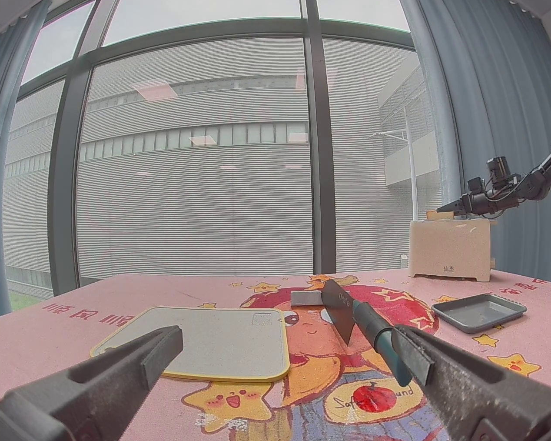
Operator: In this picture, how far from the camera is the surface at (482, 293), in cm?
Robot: It's roughly 33.3 cm from the lens.
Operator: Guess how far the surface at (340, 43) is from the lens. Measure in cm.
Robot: Depth: 104.8 cm.
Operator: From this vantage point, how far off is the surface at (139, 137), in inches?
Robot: Close to 42.4 in.
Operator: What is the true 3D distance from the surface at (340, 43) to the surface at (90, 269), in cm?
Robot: About 192.6 cm.
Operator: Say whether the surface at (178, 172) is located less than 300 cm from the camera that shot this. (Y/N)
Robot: Y.
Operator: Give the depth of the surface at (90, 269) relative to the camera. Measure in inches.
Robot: I'd say 42.9 in.
